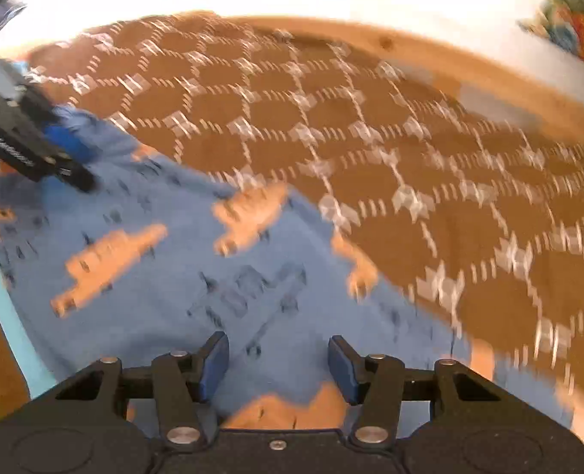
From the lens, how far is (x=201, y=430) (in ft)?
0.174

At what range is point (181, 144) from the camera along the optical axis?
323 millimetres

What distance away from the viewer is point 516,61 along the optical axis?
39.0cm

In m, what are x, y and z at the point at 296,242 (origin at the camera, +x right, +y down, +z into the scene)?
(0.003, 0.004, 0.246)

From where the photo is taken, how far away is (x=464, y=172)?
320 mm

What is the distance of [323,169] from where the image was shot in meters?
0.329

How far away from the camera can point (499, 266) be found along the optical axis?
0.738 feet

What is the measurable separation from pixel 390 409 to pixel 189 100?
393 millimetres

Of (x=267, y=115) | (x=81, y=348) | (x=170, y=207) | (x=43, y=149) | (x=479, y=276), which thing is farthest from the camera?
(x=267, y=115)

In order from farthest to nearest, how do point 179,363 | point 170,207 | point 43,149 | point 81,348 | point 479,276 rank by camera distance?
point 170,207, point 479,276, point 43,149, point 81,348, point 179,363

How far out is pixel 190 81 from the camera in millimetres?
376

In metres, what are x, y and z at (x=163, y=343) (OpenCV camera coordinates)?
(-0.068, 0.055, 0.152)

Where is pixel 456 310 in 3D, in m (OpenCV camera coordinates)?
(0.123, 0.053, 0.213)

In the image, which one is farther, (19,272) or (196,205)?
(196,205)

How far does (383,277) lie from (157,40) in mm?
454

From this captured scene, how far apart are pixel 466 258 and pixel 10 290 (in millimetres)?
357

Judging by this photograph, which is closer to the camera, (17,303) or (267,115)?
(17,303)

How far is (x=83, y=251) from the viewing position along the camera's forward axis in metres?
0.207

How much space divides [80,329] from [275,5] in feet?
2.255

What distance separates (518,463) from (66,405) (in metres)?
0.094

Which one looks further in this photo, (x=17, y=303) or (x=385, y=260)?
(x=385, y=260)

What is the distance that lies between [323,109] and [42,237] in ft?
1.196

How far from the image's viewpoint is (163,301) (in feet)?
0.582
